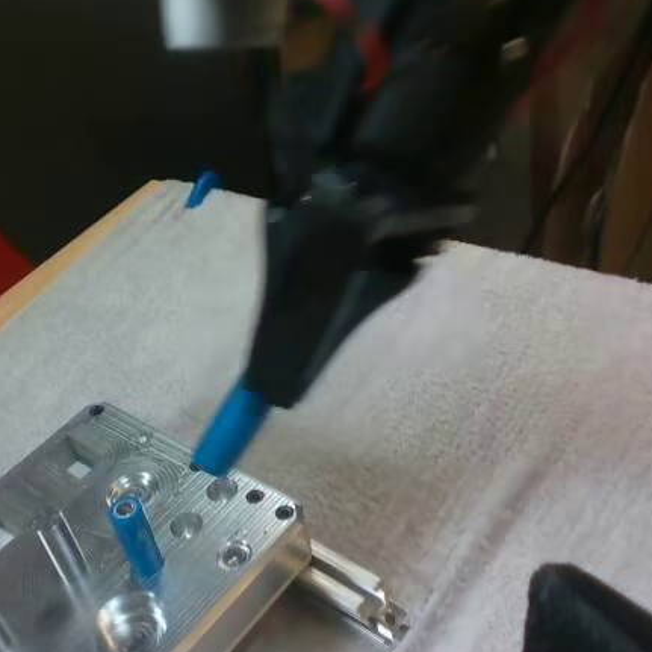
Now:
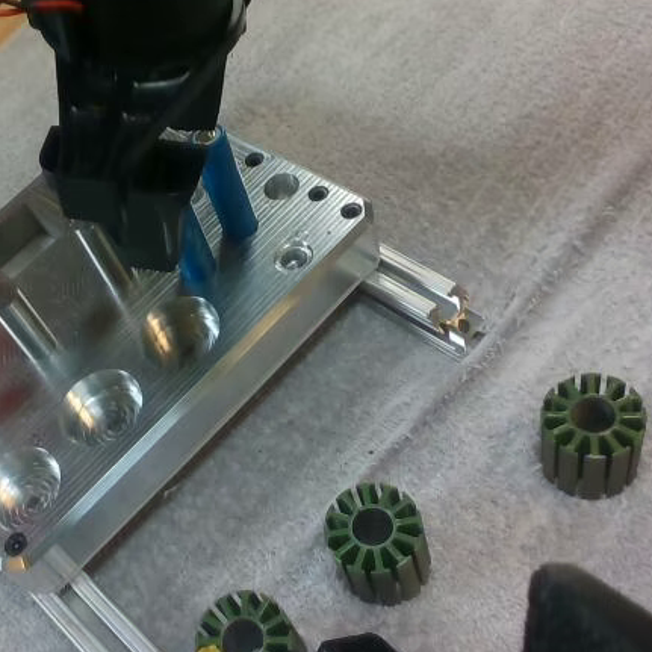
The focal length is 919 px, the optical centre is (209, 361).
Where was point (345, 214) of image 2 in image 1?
[279, 515]
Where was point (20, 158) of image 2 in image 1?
out of view
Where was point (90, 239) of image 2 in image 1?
[49, 537]
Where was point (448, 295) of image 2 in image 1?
[374, 590]
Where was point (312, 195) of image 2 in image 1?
[249, 498]
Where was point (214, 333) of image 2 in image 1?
[162, 627]
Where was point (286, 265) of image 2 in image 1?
[228, 562]
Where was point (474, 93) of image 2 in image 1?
[385, 407]
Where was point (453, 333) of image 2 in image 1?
[381, 626]
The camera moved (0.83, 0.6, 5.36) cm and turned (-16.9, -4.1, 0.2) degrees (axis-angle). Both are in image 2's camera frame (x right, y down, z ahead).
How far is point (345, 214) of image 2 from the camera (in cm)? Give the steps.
In image 1: (279, 515)
Lens distortion: small
Corrected for the turn = (279, 515) rotated by (16.9, 4.1, -0.2) degrees = (346, 242)
Shift in y = 242 - 214 = 28 px
Pixels from centre = 242 - 361 = -119 px
Depth = (focal length * move down - pixels from centre * move ahead) / shift = (919 * 0.6 - (-119) * 5.36) / 28 = (551.4 - (-637.84)) / 28 = 1189.24 / 28 = 42.5 cm
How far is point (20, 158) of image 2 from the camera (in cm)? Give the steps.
In image 1: out of view, so can't triangulate
Depth by eye: about 59.9 cm
